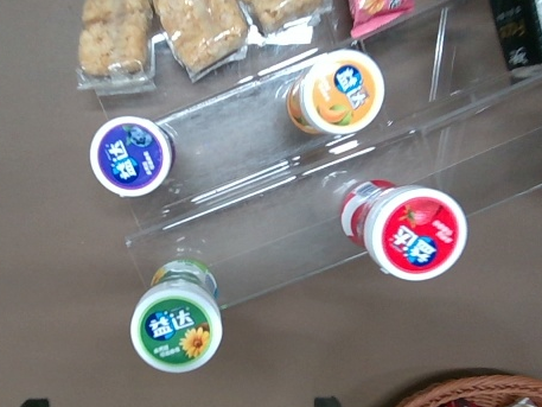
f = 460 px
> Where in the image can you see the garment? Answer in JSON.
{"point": null}
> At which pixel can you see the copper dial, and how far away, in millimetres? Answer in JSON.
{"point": null, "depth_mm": null}
> Estimate the camera's range to the green-lidded white gum canister. Give it in millimetres. Answer in JSON.
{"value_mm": 274}
